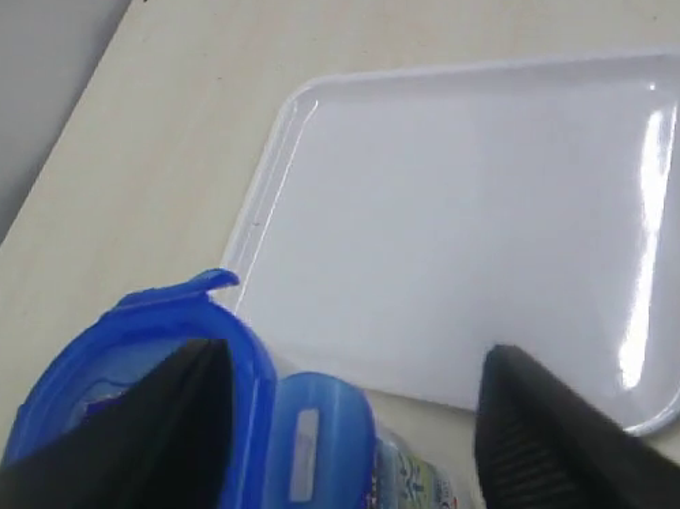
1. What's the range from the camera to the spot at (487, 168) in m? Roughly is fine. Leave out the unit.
0.35
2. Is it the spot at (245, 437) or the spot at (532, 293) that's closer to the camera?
spot at (245, 437)
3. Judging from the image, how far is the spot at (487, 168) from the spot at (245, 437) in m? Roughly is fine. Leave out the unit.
0.24
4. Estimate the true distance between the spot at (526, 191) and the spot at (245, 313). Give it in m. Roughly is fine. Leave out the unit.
0.17
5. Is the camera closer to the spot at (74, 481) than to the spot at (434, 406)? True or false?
True.
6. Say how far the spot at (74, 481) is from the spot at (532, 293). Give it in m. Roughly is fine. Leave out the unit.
0.26
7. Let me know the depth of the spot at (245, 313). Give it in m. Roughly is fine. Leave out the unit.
0.39
